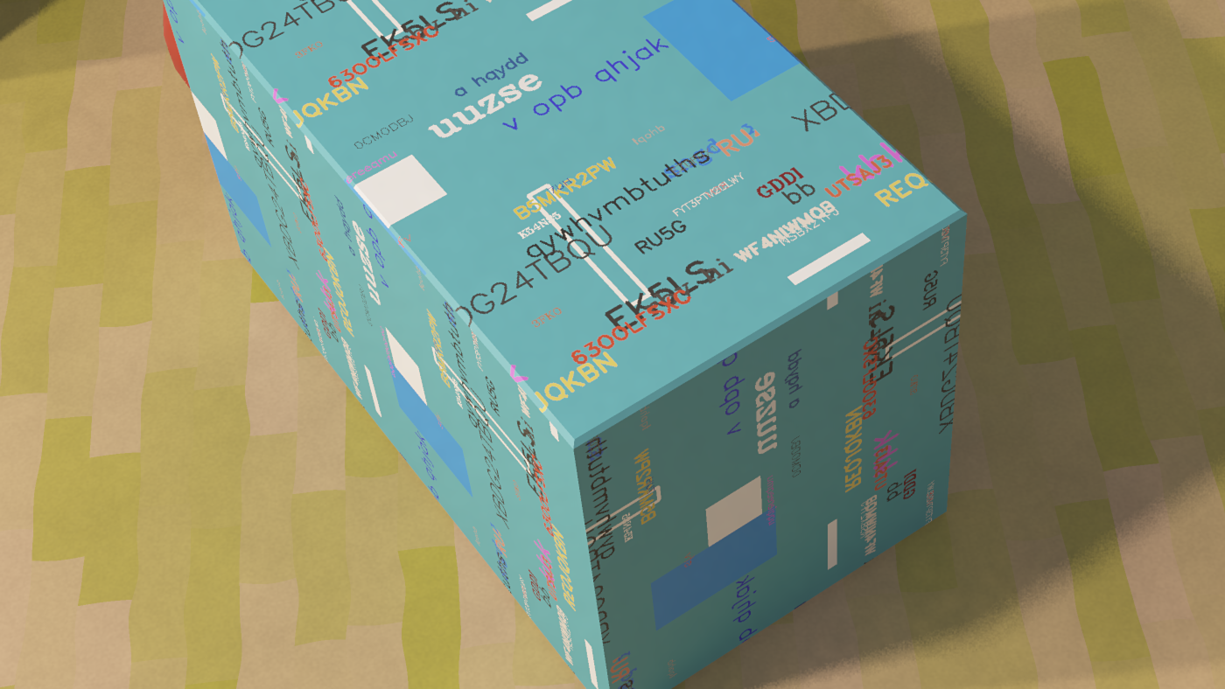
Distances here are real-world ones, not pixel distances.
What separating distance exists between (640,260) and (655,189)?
0.56 inches

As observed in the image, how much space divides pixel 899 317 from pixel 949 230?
1.7 centimetres

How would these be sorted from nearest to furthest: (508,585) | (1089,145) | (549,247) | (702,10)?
(549,247)
(702,10)
(508,585)
(1089,145)

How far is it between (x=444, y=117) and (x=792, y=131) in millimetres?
54

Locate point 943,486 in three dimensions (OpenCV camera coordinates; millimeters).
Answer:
(57, 24, 398)

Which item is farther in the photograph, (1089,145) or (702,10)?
(1089,145)

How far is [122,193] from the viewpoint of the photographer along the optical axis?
1.534 ft

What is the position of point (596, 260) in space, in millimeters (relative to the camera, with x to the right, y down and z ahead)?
(-2, -12, 342)

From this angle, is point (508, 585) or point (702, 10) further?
point (508, 585)

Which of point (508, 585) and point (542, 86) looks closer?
point (542, 86)

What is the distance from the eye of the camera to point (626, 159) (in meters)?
0.35

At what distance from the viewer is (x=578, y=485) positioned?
0.33 meters

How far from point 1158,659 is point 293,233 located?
165 millimetres

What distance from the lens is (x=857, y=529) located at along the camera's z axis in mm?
389

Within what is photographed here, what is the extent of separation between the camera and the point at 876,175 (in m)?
0.35

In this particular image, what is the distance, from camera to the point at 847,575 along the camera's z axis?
1.309 feet

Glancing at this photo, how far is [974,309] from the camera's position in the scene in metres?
0.43

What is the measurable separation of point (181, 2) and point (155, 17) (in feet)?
0.37

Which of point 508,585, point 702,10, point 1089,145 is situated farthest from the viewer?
point 1089,145

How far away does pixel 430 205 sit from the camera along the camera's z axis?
13.82 inches

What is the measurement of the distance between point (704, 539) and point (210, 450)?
111 mm

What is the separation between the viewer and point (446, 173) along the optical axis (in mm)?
355

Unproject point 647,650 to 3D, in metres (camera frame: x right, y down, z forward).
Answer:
(0.006, 0.049, 0.373)
